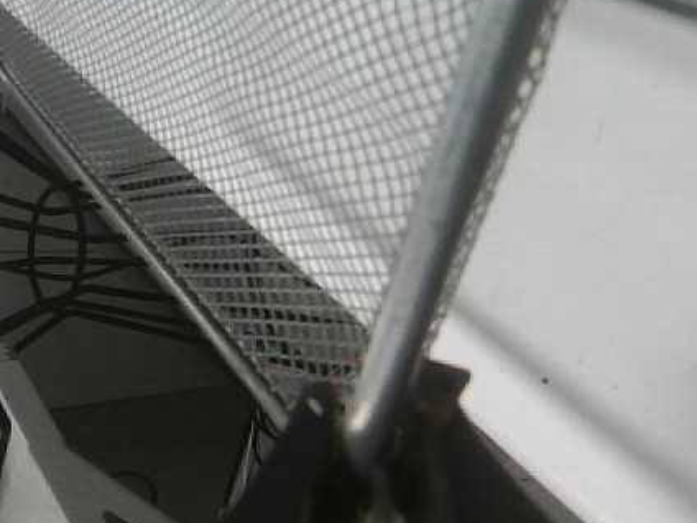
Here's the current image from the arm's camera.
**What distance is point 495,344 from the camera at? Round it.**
23cm

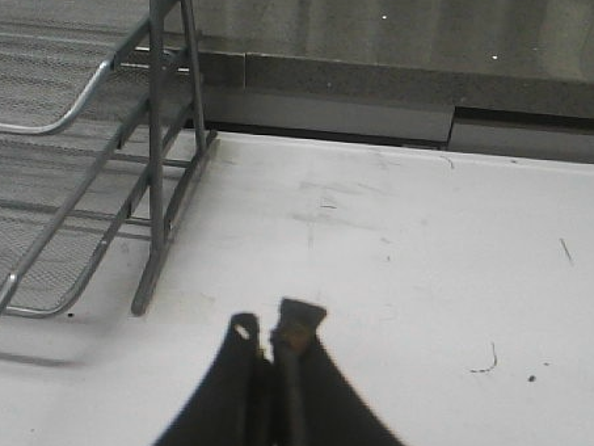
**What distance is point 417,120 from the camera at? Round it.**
69cm

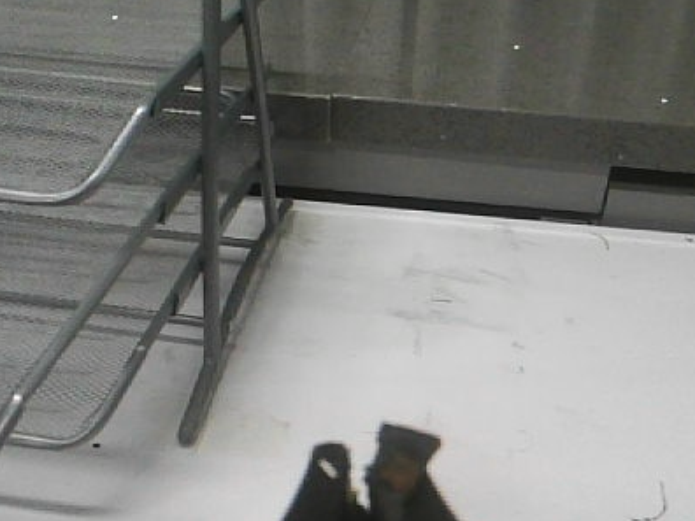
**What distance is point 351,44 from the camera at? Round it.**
77cm

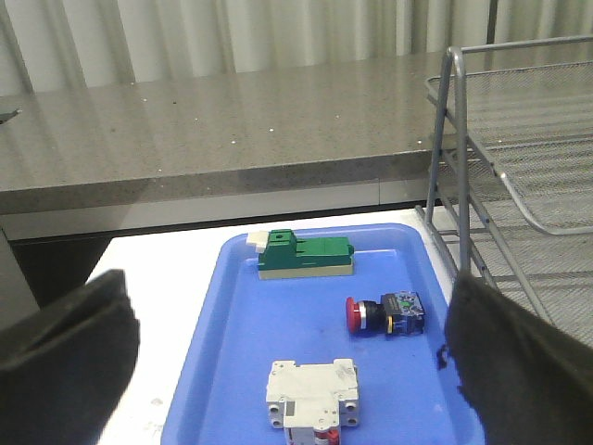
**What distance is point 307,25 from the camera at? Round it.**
113cm

